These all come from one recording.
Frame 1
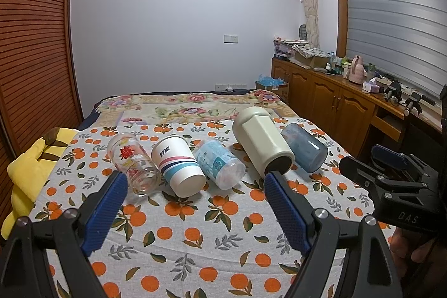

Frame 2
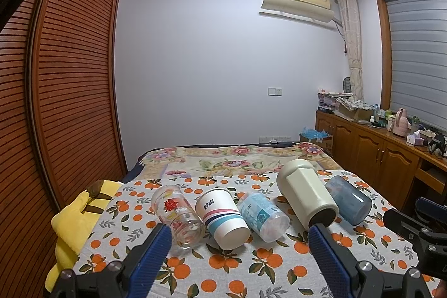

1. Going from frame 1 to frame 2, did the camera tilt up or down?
Up
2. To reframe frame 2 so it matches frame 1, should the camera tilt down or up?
Down
